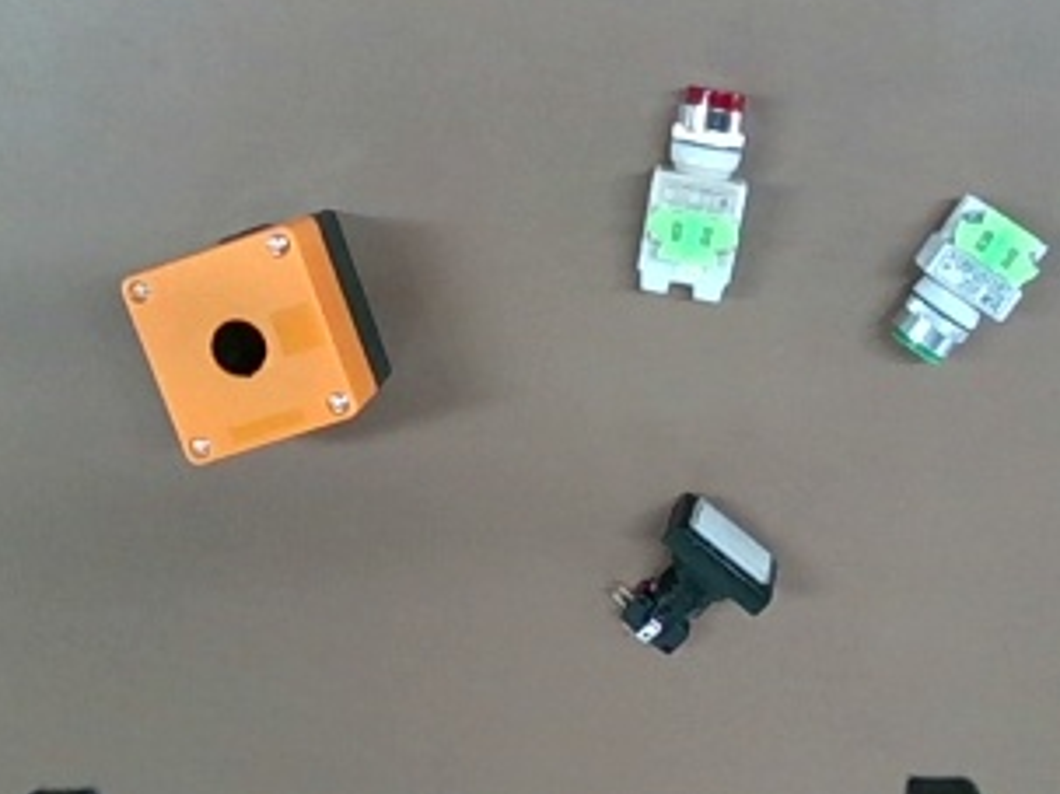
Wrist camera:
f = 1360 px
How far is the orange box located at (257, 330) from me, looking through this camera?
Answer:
That's 20.6 inches.
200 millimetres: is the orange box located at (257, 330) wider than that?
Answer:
No
